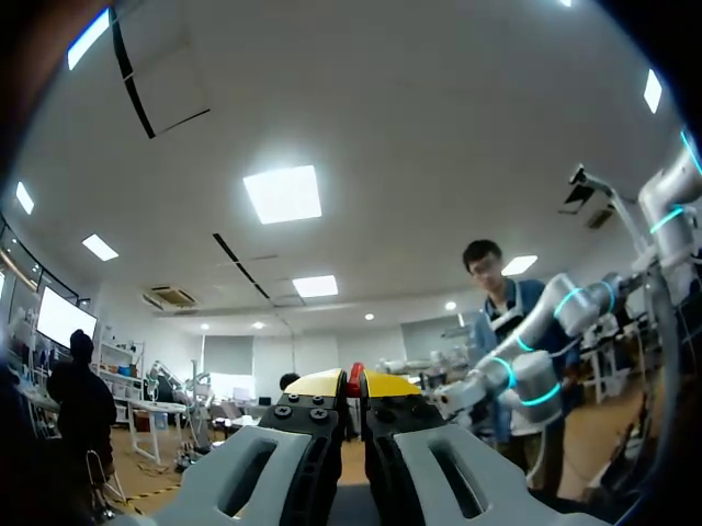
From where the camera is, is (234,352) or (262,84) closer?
(262,84)

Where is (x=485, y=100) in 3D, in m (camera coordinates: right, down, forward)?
(0.923, -1.223, 1.131)

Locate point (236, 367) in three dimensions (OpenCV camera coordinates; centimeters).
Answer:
(-303.8, 245.7, 496.9)

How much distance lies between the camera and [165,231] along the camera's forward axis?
1863mm

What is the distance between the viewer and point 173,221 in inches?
70.35

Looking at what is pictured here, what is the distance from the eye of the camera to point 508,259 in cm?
351.8

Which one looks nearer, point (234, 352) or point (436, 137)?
point (436, 137)

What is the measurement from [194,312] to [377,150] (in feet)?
14.14

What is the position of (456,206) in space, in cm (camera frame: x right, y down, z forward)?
(105.9, -67.9, 222.4)

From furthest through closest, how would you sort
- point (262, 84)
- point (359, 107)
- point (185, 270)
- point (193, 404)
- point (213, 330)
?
point (213, 330) > point (185, 270) > point (193, 404) > point (359, 107) > point (262, 84)

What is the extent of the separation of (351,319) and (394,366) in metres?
2.90

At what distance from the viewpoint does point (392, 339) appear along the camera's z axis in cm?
529.7

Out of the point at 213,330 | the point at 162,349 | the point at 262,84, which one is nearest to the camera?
the point at 262,84

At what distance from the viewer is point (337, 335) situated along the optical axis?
534.9 centimetres

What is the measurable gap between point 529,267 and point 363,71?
483.4 cm

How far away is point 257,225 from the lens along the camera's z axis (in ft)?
6.91

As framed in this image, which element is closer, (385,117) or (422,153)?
(385,117)

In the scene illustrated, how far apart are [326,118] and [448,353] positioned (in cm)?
246.1

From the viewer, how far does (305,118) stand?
1268mm

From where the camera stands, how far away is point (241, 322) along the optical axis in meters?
4.48

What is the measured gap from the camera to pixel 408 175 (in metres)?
1.83

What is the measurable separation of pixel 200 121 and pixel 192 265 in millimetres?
2028

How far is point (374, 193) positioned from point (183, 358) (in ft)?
19.25
